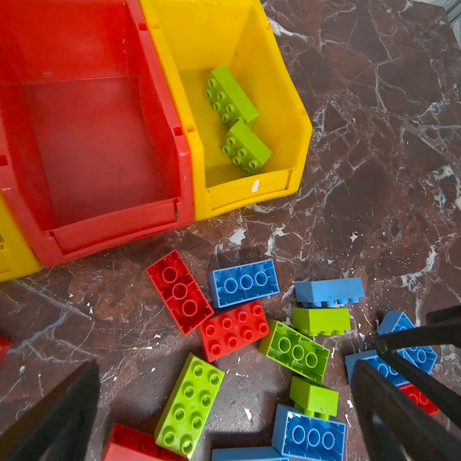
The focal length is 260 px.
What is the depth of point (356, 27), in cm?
42.5
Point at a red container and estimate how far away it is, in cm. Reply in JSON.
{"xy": [91, 151], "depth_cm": 24.8}
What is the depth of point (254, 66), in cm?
27.3
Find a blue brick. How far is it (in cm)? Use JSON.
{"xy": [247, 282], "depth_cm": 25.0}
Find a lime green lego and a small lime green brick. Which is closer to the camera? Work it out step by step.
Lime green lego: at (286, 346), depth ≈ 24.9 cm
Small lime green brick: at (178, 431), depth ≈ 20.6 cm
Compare the depths: 20.6 < 24.9
Closer: small lime green brick
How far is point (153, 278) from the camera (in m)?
0.22
